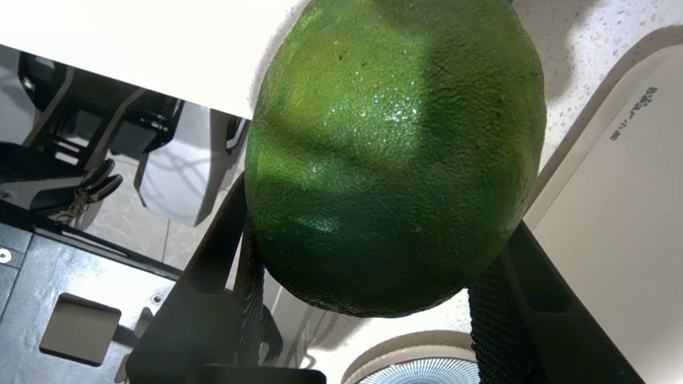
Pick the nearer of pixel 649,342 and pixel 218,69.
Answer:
Pixel 649,342
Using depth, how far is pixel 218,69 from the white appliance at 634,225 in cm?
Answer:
Approximately 25.5 centimeters
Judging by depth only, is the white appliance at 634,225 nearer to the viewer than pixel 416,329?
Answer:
Yes
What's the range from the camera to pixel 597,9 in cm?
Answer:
Approximately 24.4 centimeters
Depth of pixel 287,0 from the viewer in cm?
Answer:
Approximately 23.4 centimeters
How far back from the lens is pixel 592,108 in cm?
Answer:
Approximately 27.8 centimeters
